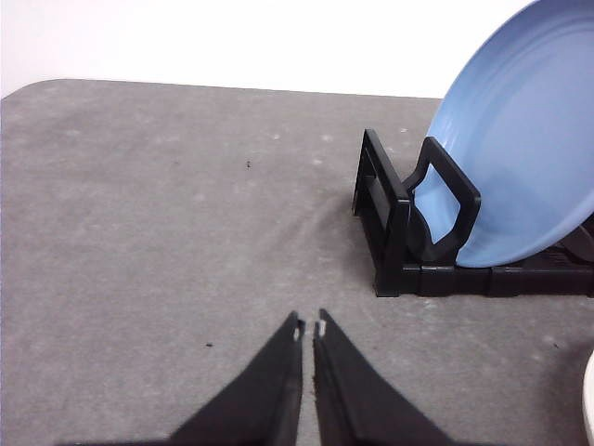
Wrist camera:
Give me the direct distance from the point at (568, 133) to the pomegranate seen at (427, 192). pomegranate not visible
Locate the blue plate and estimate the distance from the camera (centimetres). (524, 150), 30.7cm
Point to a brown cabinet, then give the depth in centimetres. not in the image
